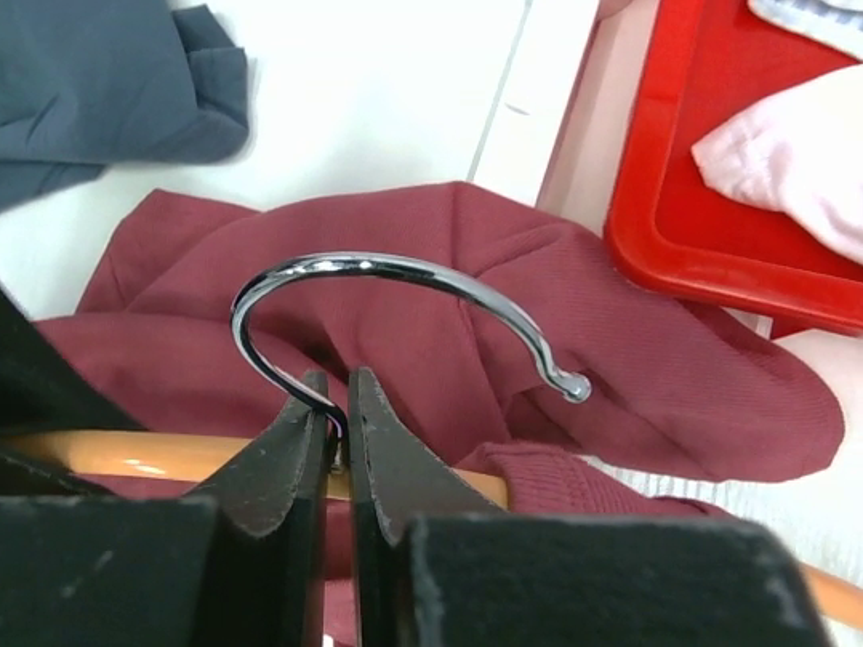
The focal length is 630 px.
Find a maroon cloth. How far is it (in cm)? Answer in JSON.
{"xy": [697, 397], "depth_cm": 21.7}
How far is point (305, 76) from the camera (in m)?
0.33
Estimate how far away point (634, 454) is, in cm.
24.1
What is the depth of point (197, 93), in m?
0.31
